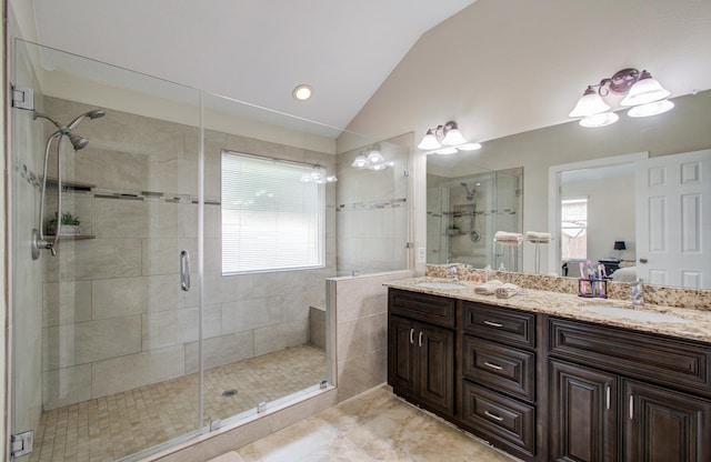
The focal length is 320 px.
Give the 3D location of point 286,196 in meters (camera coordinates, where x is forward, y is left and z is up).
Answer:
(3.06, 0.67, 0.34)

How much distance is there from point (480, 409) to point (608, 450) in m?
0.60

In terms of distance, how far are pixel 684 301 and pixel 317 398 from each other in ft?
7.27

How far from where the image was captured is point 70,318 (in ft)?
6.88

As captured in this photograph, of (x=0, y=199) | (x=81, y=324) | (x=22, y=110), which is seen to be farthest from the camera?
(x=81, y=324)

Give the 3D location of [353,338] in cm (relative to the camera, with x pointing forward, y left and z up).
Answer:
(247, 1, -83)

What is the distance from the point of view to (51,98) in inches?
73.8

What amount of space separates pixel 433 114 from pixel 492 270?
140 centimetres

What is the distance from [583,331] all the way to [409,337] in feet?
3.55

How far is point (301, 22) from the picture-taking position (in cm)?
245

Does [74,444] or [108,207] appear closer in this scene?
[74,444]

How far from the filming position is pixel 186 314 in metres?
2.40

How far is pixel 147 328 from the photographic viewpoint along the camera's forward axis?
2406 mm

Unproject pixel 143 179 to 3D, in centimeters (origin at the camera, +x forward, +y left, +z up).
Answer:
(242, 161, 39)

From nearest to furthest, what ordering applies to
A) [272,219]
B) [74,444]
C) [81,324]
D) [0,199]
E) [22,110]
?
[0,199] → [22,110] → [74,444] → [81,324] → [272,219]

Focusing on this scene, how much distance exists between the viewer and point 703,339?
1.17 m

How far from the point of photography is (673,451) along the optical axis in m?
1.25

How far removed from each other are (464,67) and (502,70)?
0.33m

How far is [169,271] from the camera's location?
2.44 m

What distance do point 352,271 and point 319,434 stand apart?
1262 mm

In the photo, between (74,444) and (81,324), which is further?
(81,324)

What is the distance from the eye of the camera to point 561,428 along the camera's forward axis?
1.54 m
